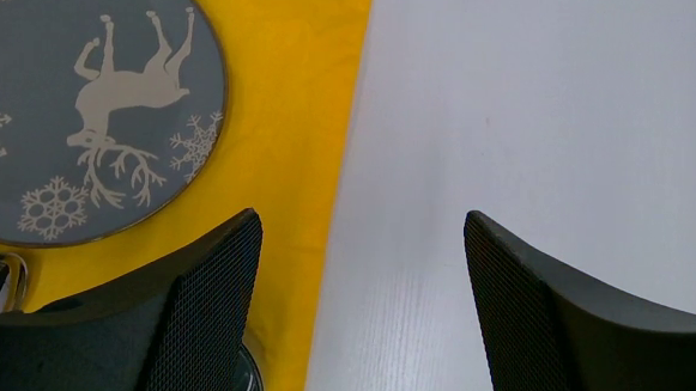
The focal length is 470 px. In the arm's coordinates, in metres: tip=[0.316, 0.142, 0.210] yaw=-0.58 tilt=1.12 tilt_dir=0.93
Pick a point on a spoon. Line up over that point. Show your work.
Spoon: at (5, 273)
Spot straight below the gripper: (326, 255)
Error right in the picture ≈ -0.193 m
Error up in the picture ≈ -0.015 m
Picture right, in the arm's axes = (cos(yaw), sin(yaw)) = (cos(-0.58), sin(-0.58)) = (0.836, -0.548)
Picture up, in the arm's axes = (-sin(yaw), cos(yaw)) = (0.548, 0.836)
Move = error right × picture right + error up × picture up = -0.193 × (0.836, -0.548) + (-0.015) × (0.548, 0.836) = (-0.170, 0.093) m
Target = tip + move = (0.316, 0.142) + (-0.170, 0.093) = (0.146, 0.235) m
Length of the move = √((-0.170)² + 0.093²) = 0.194 m
Lined up to begin with (within 0.02 m)? 0.194 ≥ 0.02, so no
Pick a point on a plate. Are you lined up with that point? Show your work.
Plate: at (104, 69)
Spot straight below the gripper: (326, 255)
Error right in the picture ≈ -0.162 m
Error up in the picture ≈ 0.127 m
Picture right, in the arm's axes = (cos(yaw), sin(yaw)) = (cos(-0.58), sin(-0.58)) = (0.836, -0.548)
Picture up, in the arm's axes = (-sin(yaw), cos(yaw)) = (0.548, 0.836)
Move = error right × picture right + error up × picture up = -0.162 × (0.836, -0.548) + 0.127 × (0.548, 0.836) = (-0.066, 0.195) m
Target = tip + move = (0.316, 0.142) + (-0.066, 0.195) = (0.250, 0.337) m
Length of the move = √((-0.066)² + 0.195²) = 0.206 m
Lined up (within 0.02 m)? 0.206 ≥ 0.02, so no
